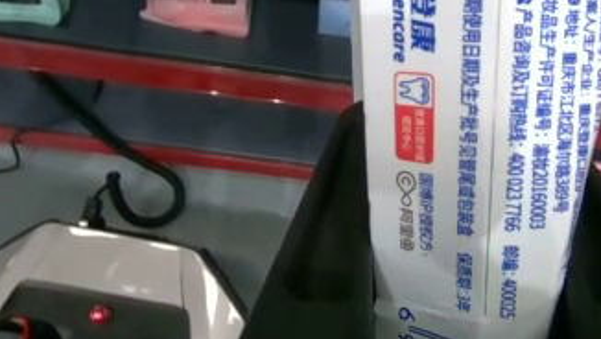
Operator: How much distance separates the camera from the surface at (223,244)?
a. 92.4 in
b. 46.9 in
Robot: b
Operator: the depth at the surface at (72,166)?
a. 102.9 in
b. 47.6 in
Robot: b
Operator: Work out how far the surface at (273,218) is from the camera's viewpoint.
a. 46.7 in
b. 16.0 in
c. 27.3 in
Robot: a
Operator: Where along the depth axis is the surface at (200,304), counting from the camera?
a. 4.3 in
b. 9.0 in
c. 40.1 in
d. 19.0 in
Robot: c
